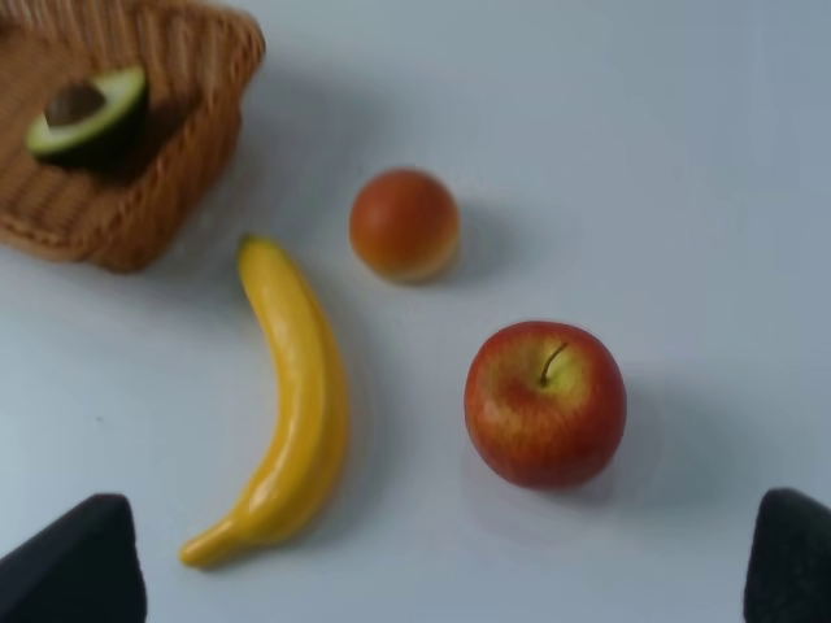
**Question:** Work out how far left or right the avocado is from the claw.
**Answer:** Left by 19.9 cm.

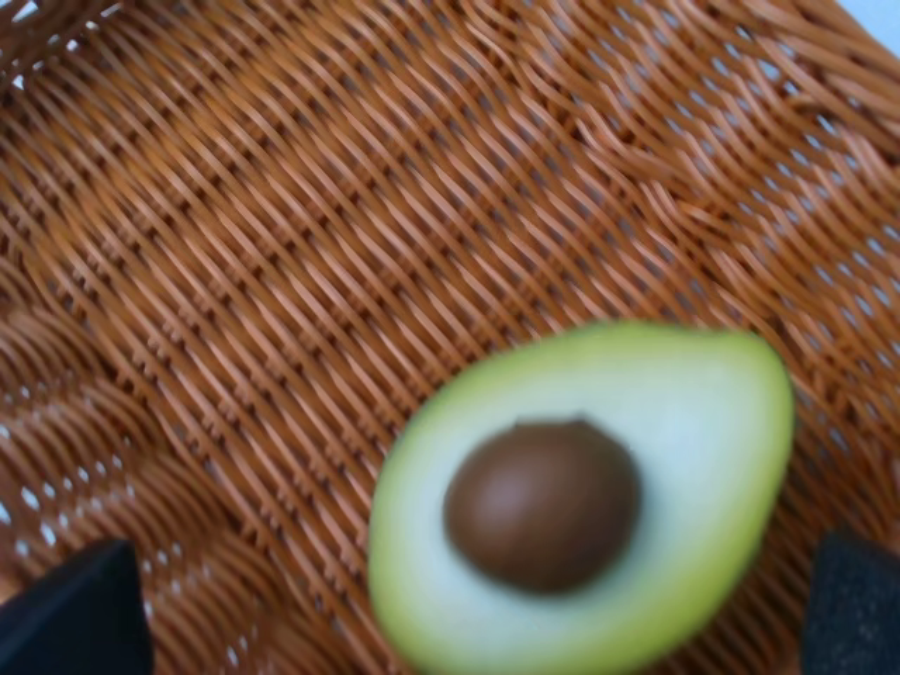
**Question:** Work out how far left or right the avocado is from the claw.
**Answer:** Right by 2.1 cm.

